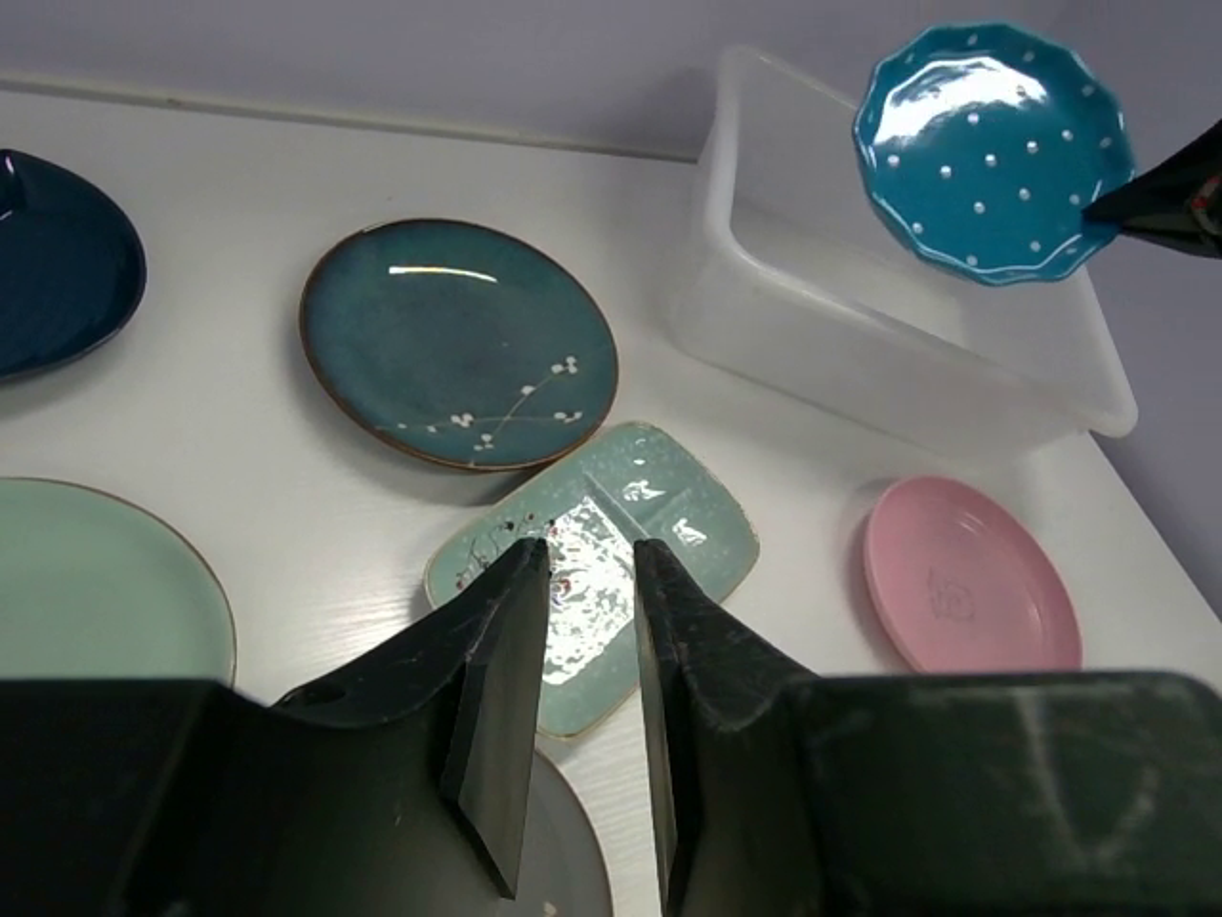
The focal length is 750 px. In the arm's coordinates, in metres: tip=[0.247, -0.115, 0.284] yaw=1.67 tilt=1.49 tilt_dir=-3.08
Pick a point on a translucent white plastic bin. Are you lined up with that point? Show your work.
Translucent white plastic bin: pixel (799, 295)
Going straight down, the gripper lands at: (399, 800)
Offset right in the image ~ 0.202 m
Offset up in the image ~ 0.311 m
Image right, in the arm's axes = (cos(yaw), sin(yaw)) = (cos(1.67), sin(1.67)) = (-0.099, 0.995)
Image up, in the arm's axes = (-sin(yaw), cos(yaw)) = (-0.995, -0.099)
Move = offset right * image right + offset up * image up = 0.202 * (-0.099, 0.995) + 0.311 * (-0.995, -0.099) = (-0.329, 0.170) m
New position = tip + move = (0.247, -0.115) + (-0.329, 0.170) = (-0.082, 0.055) m
Distance to move = sqrt((-0.329)**2 + 0.170**2) = 0.370 m
Lined up (within 0.02 m)? 0.370 >= 0.02, so no
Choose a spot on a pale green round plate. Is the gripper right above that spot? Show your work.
Pale green round plate: pixel (107, 597)
Going straight down, the gripper lands at: (399, 800)
Offset right in the image ~ -0.151 m
Offset up in the image ~ 0.079 m
Image right, in the arm's axes = (cos(yaw), sin(yaw)) = (cos(1.67), sin(1.67)) = (-0.099, 0.995)
Image up, in the arm's axes = (-sin(yaw), cos(yaw)) = (-0.995, -0.099)
Move = offset right * image right + offset up * image up = -0.151 * (-0.099, 0.995) + 0.079 * (-0.995, -0.099) = (-0.064, -0.158) m
New position = tip + move = (0.247, -0.115) + (-0.064, -0.158) = (0.183, -0.273) m
Distance to move = sqrt((-0.064)**2 + (-0.158)**2) = 0.170 m
Lined up (within 0.02 m)? 0.170 >= 0.02, so no
